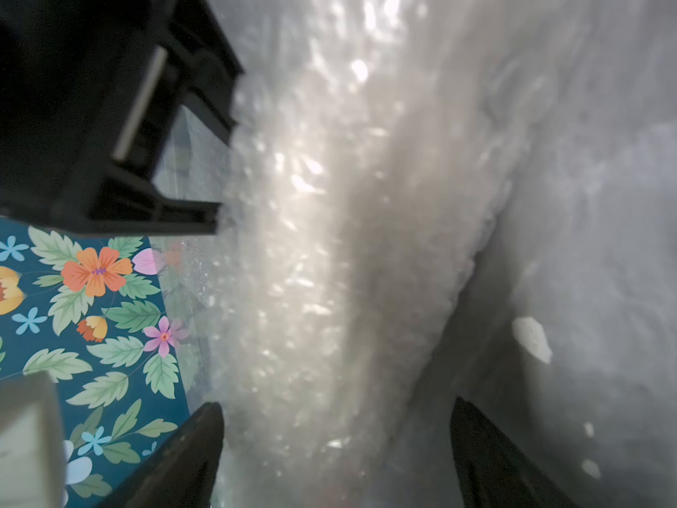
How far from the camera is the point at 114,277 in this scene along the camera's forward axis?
1.513 feet

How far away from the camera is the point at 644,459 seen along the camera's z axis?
0.069 meters

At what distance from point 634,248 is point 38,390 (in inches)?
5.87

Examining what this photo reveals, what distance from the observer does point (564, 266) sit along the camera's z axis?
0.075 m

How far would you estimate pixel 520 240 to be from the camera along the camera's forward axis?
0.267 feet

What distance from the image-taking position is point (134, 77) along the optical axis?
68mm

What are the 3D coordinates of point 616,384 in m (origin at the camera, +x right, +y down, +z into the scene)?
(0.071, 0.031, 0.071)

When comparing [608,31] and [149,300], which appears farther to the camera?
[149,300]

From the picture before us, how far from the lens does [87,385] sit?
16.81 inches

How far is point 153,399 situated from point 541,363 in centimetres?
57.1

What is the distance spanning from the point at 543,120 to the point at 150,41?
9.8 centimetres

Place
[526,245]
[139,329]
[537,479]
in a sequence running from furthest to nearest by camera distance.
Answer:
[139,329], [526,245], [537,479]

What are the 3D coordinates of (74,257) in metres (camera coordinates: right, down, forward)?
(-0.395, 0.005, 0.433)

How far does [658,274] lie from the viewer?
2.45 inches

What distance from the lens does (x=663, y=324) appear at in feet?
0.207

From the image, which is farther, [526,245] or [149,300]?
[149,300]

